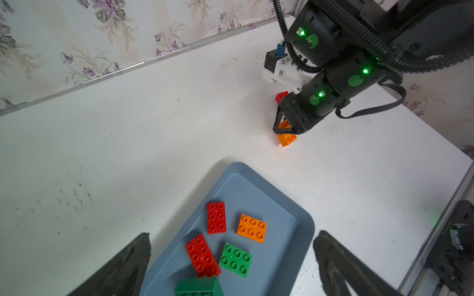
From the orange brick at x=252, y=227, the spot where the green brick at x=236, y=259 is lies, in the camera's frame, 3.0 cm to the left, 3.6 cm down and 2.6 cm back.
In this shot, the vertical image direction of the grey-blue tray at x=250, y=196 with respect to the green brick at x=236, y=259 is up.
